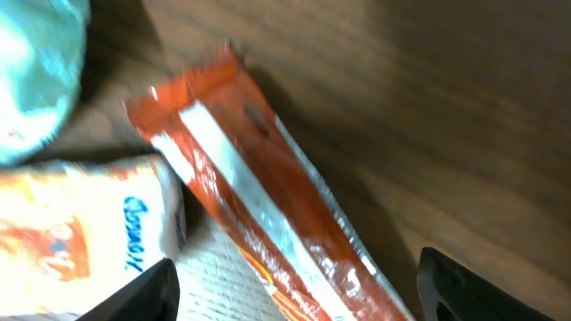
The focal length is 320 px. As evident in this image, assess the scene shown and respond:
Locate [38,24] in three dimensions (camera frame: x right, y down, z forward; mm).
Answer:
(-74, -41, 97)

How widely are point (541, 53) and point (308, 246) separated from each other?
139mm

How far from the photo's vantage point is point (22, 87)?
9.1 cm

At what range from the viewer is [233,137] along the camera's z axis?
117 mm

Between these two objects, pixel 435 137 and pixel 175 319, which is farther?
pixel 435 137

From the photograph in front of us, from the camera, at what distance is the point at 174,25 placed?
13.9 cm

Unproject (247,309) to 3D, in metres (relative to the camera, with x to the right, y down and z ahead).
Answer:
(-0.017, 0.068, 0.146)

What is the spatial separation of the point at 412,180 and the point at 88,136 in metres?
0.145

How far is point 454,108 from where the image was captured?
0.146 meters

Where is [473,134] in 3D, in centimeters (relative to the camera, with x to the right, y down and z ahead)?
(8.6, -1.2, 14.7)

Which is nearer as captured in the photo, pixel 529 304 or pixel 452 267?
pixel 452 267

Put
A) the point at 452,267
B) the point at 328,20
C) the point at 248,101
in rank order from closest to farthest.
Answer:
the point at 452,267
the point at 248,101
the point at 328,20

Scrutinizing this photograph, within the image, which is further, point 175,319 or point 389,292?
point 389,292

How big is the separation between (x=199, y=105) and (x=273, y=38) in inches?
1.88

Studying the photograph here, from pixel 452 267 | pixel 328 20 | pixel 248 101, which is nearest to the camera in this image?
pixel 452 267

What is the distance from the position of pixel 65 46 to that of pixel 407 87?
13.1 centimetres

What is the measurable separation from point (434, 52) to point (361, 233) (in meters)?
0.088

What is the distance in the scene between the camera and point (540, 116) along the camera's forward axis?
14.7 centimetres

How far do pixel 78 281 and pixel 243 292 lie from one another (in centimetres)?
6.6

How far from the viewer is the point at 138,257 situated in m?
0.109

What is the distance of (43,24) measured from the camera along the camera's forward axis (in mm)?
98

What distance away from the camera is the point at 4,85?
9.0 cm

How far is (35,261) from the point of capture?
0.362 ft
